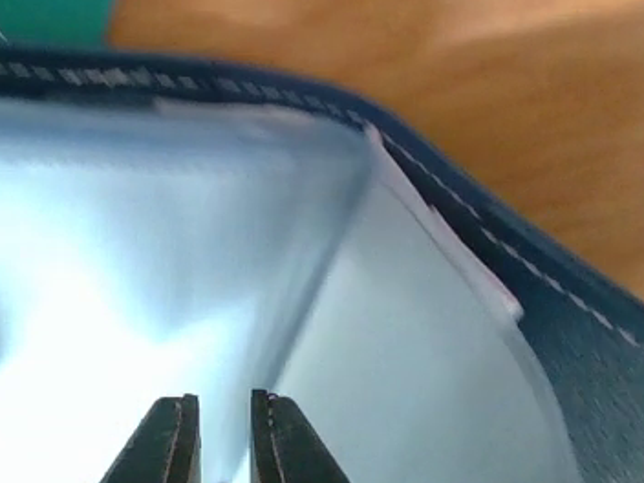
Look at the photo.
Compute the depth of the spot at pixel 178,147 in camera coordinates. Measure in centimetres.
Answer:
Roughly 8.4cm.
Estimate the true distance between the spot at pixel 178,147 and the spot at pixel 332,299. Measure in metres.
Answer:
I get 0.033m.
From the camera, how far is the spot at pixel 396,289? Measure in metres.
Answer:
Somewhere near 0.096m.
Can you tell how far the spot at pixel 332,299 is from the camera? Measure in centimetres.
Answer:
The depth is 10.3cm.
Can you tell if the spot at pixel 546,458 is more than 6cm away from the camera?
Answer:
Yes
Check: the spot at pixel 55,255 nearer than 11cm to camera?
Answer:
Yes
